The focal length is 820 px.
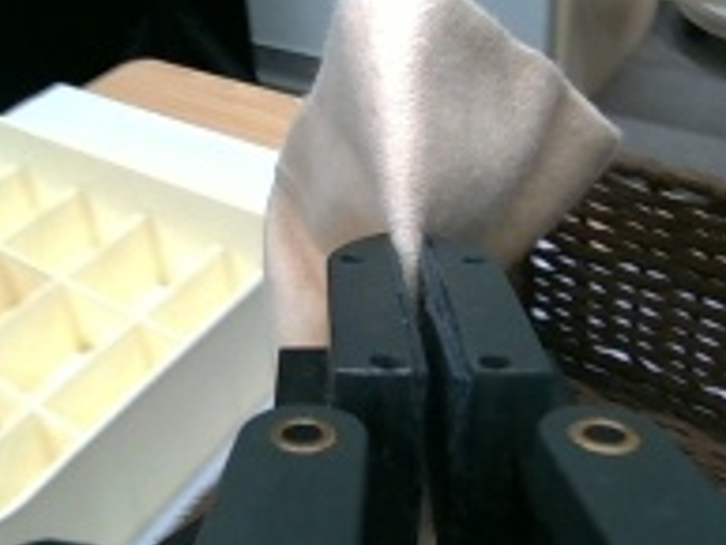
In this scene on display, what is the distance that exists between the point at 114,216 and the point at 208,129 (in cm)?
19.8

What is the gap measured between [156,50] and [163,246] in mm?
1347

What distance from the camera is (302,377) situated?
0.092m

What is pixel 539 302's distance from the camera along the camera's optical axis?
1.285ft

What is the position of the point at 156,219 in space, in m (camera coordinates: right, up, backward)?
(-0.114, 0.029, -0.444)

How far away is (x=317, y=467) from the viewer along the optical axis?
6.6 centimetres

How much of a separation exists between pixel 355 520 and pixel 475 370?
2.2 cm

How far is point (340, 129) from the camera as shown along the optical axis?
0.446 ft

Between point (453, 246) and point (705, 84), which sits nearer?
point (453, 246)

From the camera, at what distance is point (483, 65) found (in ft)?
0.411

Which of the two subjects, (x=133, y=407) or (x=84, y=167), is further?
(x=84, y=167)

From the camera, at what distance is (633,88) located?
1.791 meters

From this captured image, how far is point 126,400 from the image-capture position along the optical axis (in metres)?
0.305

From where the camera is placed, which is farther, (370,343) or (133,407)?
(133,407)

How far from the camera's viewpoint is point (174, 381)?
325mm

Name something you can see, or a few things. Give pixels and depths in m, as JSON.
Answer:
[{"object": "beige sock", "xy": [426, 114], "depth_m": 0.118}]

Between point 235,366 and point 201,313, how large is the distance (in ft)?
0.220

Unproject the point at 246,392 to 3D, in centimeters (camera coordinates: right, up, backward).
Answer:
(-5.4, -5.6, -37.9)
